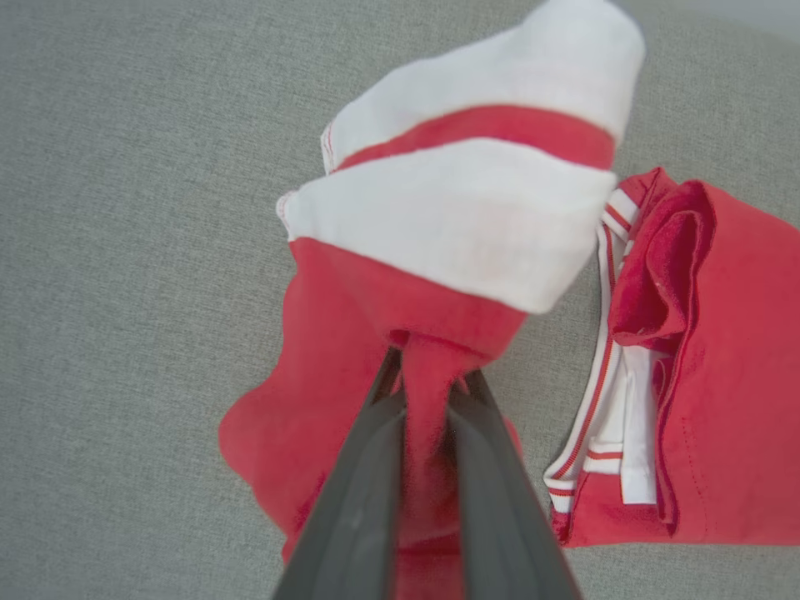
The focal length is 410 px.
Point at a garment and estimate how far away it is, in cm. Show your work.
Position in the image: (789, 372)
Edge pixels: (720, 542), (789, 225)
Apparent size = sqrt((789 - 720)^2 + (542 - 225)^2) = 324 px
Physical size: about 15.1 cm
Distance = focal length * physical size / apparent size = 410 * 15.1 / 324 = 19.1 cm
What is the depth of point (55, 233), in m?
0.19
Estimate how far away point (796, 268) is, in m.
0.20
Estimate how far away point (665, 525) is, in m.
0.19
